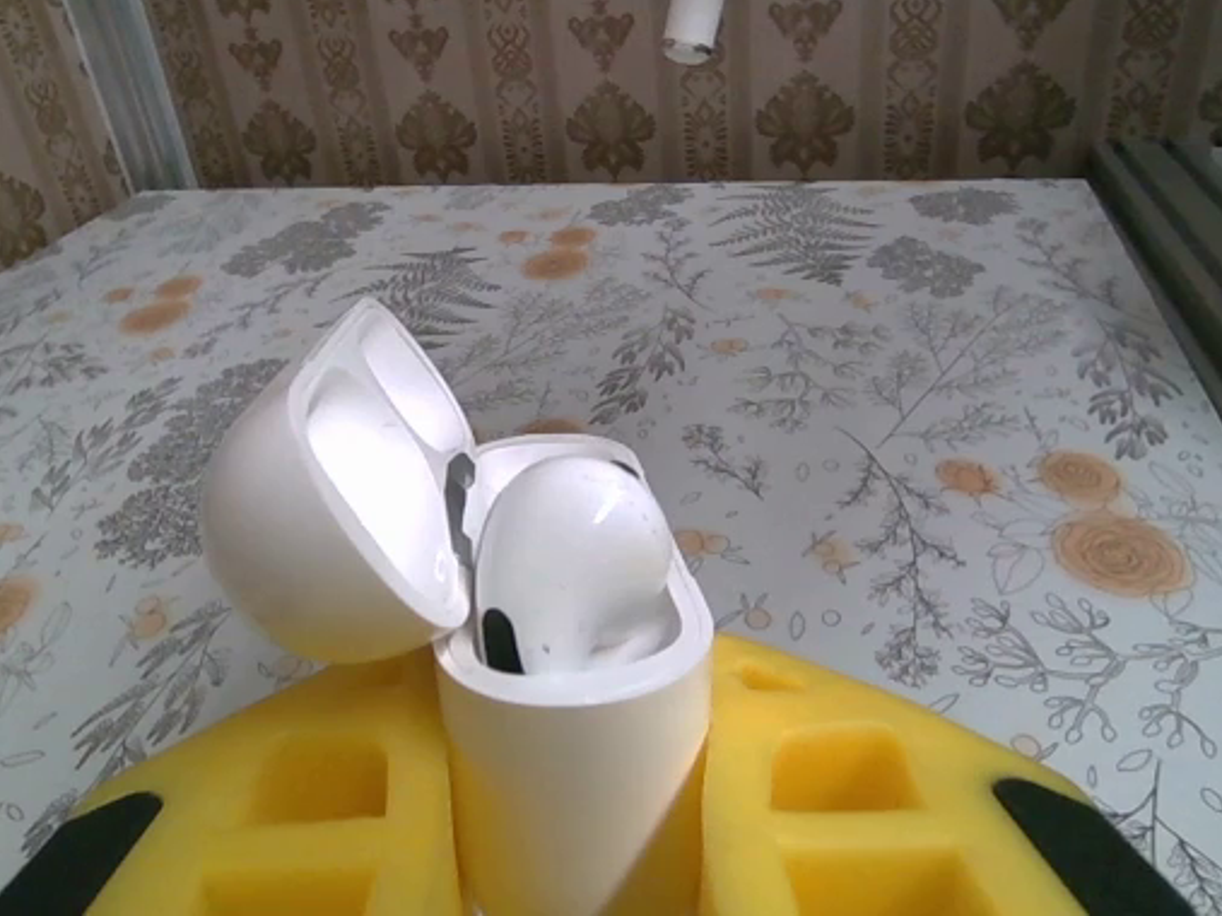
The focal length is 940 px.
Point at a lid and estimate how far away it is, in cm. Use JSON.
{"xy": [365, 572], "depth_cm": 6.2}
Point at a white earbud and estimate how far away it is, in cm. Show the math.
Position in the image: (574, 560)
Edges: (476, 566), (668, 566)
Span in the image = 668 - 476 = 192 px
True span ~ 1.5 cm
Depth = focal length * true span / span in the image = 940 * 1.5 / 192 = 7.3 cm
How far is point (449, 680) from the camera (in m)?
0.07
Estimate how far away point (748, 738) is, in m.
0.07
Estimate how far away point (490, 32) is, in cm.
69.1
